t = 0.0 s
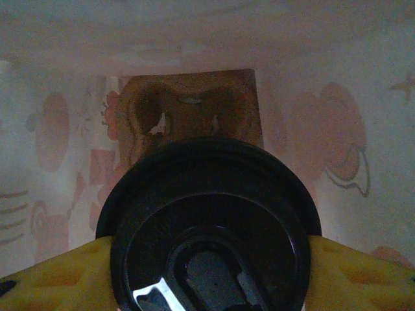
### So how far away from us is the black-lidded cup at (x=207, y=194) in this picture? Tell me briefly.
The camera is 3.0 in from the black-lidded cup at (x=207, y=194).

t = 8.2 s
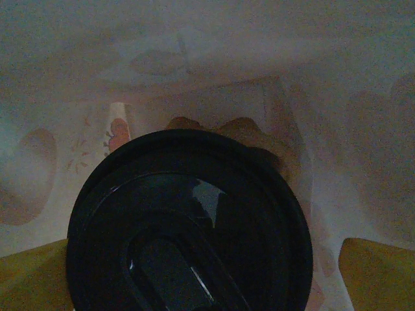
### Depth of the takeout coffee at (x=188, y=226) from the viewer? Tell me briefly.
That's 3.4 in.

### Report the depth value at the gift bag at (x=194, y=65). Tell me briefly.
Depth: 7.7 in.

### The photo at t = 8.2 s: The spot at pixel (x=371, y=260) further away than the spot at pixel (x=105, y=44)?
No

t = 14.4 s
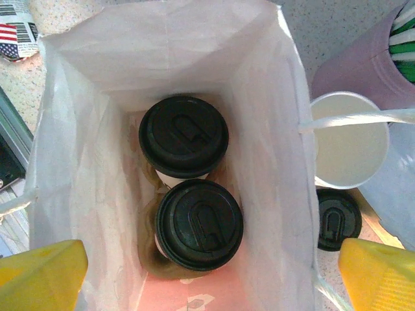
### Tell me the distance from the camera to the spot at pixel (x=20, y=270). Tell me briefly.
Around 2.7 in.

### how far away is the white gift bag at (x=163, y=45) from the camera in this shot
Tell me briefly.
The depth is 6.0 in.

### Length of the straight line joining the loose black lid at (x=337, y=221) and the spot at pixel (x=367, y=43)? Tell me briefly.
That's roughly 9.0 in.

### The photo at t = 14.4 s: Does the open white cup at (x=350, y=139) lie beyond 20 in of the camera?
No

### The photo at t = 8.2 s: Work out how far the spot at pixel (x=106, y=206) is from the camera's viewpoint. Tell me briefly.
Approximately 3.5 in.

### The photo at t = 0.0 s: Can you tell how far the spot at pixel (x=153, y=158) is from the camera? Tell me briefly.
3.2 in or so.

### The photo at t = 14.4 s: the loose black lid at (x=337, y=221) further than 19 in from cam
No

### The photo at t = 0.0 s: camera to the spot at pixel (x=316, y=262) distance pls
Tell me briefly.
About 3.1 in from the camera.

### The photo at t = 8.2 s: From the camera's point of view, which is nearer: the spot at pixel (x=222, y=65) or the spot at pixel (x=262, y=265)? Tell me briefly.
The spot at pixel (x=262, y=265) sits closer.

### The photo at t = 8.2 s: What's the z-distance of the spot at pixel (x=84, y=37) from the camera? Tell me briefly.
The spot at pixel (x=84, y=37) sits about 7.3 in away.

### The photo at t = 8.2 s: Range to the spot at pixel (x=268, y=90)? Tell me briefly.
The depth is 7.9 in.

